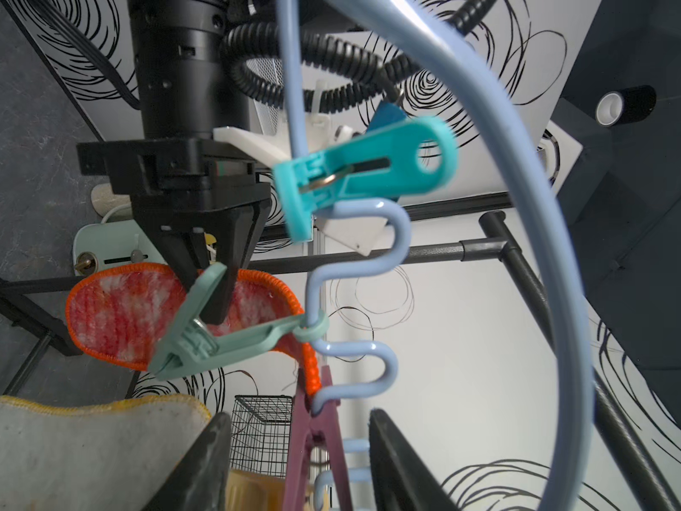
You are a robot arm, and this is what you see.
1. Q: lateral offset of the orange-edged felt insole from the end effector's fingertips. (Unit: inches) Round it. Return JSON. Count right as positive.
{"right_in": -5}
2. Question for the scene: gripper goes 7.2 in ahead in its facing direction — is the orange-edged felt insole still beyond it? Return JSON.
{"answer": false}
